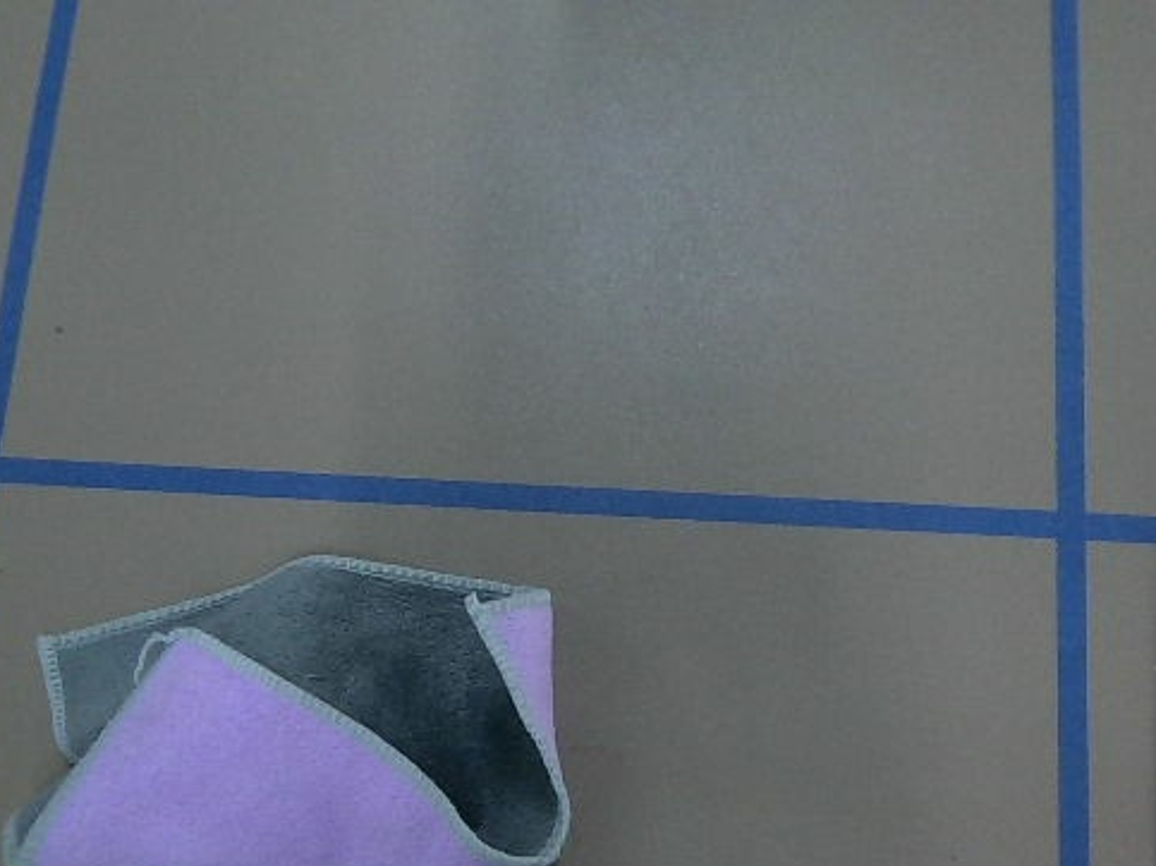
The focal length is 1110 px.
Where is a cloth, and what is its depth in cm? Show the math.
Pixel: (331, 728)
Edges: (5, 852), (550, 688)
Size in the image = √((550 - 5)² + (852 - 688)²) = 569 px
Real size ≈ 18.5 cm
Distance = focal length · real size / size in the image = 1110 · 18.5 / 569 = 36.1 cm
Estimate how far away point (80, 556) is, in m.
0.41
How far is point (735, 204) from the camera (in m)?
0.42
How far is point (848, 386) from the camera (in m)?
0.41
